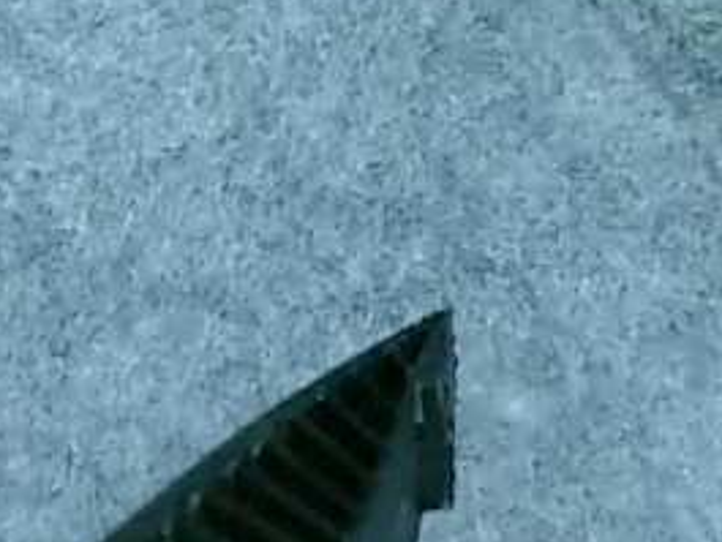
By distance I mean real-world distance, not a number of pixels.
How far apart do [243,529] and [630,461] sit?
9.0cm

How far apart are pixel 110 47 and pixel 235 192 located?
0.036 m

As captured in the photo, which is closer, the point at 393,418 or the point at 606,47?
the point at 393,418

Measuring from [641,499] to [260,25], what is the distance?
100mm

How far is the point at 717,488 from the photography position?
175 mm

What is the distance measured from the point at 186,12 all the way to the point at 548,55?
0.208 ft

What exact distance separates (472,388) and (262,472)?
81 mm

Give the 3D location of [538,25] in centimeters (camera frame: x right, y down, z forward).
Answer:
(2.9, -4.1, 20.0)

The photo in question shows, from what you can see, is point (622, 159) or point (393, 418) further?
point (622, 159)

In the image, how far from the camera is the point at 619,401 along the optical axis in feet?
0.594

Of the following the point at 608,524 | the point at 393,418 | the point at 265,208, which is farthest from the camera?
the point at 265,208

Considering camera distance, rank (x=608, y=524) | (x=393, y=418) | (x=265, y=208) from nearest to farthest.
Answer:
(x=393, y=418)
(x=608, y=524)
(x=265, y=208)

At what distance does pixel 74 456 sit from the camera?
196mm

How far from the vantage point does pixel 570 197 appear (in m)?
0.191

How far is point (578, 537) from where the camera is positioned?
177mm

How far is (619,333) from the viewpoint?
0.184 metres

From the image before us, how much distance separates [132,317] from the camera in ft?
0.659

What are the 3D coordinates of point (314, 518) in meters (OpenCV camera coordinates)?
(-0.004, 0.020, 0.105)

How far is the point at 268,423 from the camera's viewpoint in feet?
0.379

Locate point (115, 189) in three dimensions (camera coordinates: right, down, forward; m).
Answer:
(-0.040, -0.014, 0.208)

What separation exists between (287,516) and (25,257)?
116 millimetres

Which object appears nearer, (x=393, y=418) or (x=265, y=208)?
(x=393, y=418)

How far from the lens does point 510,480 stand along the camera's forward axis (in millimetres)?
181
